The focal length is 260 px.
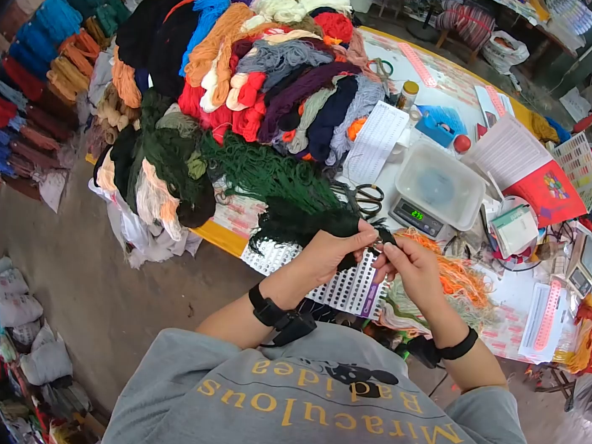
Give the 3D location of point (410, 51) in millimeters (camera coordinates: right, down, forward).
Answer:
(504, -810, 939)

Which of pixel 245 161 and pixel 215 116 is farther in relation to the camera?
pixel 245 161

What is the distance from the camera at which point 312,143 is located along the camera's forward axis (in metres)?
0.724

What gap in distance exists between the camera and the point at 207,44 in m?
0.635

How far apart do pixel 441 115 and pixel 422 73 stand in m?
0.243

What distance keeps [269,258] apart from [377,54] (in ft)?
3.209

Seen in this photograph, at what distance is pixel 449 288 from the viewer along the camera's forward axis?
69.8 centimetres

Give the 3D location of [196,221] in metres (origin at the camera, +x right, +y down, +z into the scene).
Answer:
(-0.336, -0.001, 0.831)

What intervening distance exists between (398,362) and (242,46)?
0.912 m

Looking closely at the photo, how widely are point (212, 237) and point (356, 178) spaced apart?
515 millimetres

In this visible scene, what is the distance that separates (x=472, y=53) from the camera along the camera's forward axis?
1.484 meters

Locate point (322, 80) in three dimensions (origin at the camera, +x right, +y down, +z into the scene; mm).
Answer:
(65, -409, 672)

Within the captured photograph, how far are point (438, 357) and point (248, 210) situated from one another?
0.692 metres

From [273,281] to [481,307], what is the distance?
0.749 metres

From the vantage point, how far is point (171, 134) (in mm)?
762

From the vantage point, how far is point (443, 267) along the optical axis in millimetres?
707

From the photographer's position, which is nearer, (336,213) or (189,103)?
(336,213)

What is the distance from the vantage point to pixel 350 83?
68.8 centimetres

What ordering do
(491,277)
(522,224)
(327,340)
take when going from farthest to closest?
(491,277) > (522,224) > (327,340)

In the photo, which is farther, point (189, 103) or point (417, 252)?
point (189, 103)

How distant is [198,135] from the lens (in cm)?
82.7

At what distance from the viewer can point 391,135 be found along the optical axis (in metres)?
0.745

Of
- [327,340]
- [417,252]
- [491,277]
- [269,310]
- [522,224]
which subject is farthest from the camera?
[491,277]
